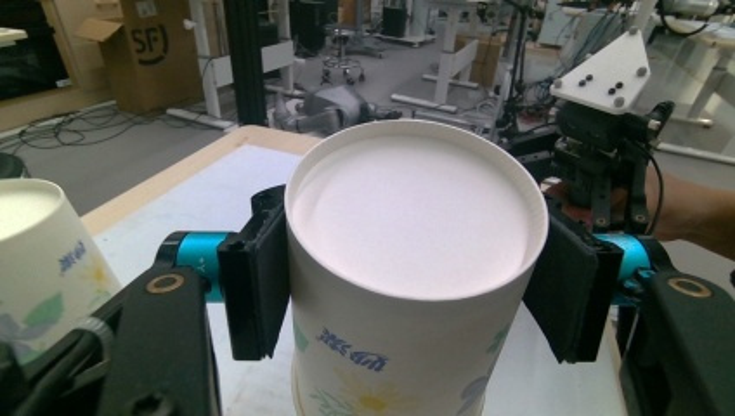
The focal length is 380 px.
[INFO] the point at (498, 396) depth from viewpoint (metres): 0.28
[INFO] the point at (288, 45) depth from viewpoint (metres): 2.48
[INFO] the point at (70, 63) depth from viewpoint (metres): 2.18
[INFO] the point at (61, 75) depth from viewpoint (metres): 2.17
[INFO] the point at (501, 370) depth from viewpoint (metres): 0.29
